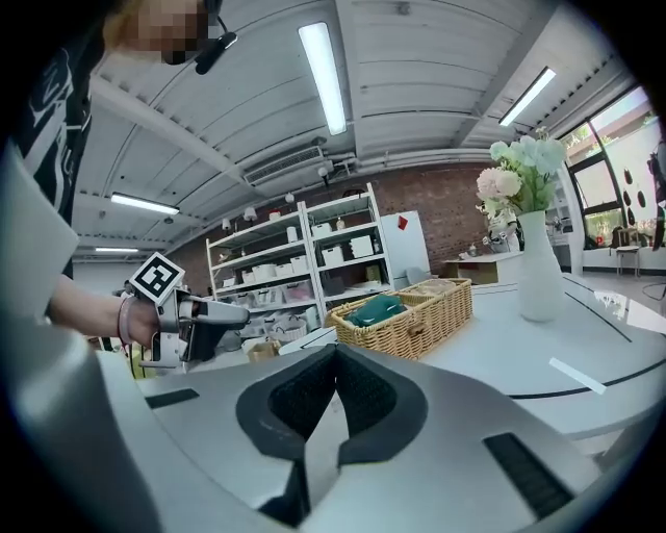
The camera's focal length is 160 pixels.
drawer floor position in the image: can't see any drawer floor
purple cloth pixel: not in frame
